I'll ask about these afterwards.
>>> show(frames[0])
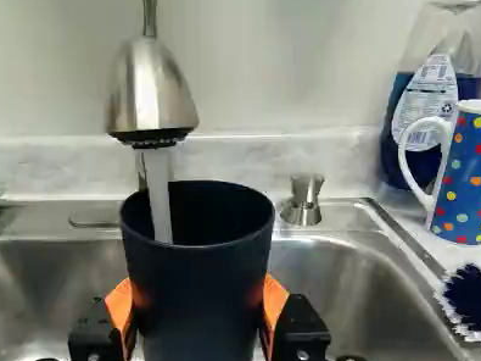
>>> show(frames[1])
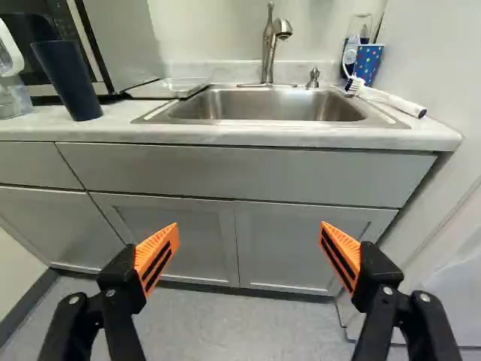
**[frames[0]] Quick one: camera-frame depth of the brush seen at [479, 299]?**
23.7cm

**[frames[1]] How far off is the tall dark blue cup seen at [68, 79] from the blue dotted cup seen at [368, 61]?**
89.3cm

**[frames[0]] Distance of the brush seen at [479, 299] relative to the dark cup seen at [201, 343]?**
23.0cm

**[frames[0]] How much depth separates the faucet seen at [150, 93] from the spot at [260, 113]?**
32.3cm

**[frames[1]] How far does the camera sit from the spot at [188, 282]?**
84.9cm

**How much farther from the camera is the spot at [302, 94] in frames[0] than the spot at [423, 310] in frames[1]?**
38.0cm

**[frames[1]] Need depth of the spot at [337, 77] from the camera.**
79.5cm

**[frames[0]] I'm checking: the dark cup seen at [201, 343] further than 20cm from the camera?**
No

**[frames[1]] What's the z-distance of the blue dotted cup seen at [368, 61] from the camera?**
63.2cm

